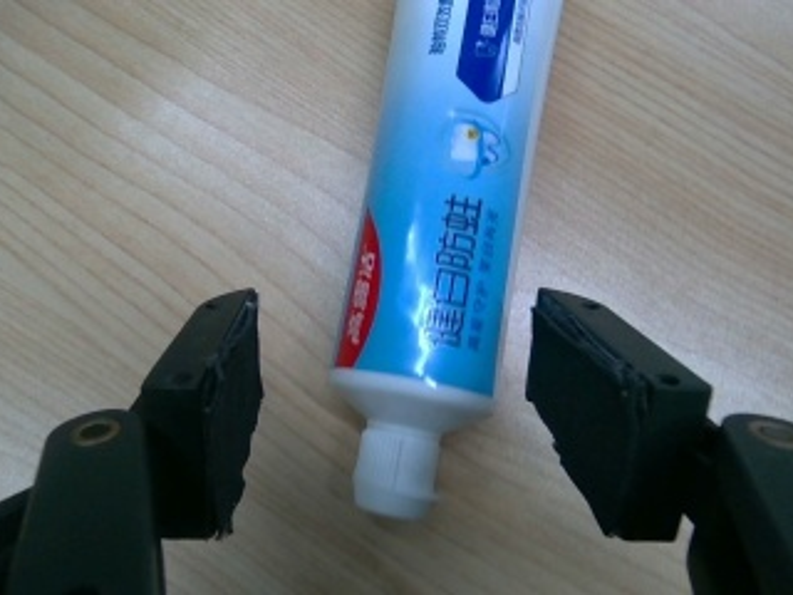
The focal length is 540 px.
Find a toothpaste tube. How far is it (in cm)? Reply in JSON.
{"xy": [444, 236], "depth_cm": 11.3}
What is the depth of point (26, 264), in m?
0.159
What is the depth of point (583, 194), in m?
0.146
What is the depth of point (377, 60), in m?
0.160
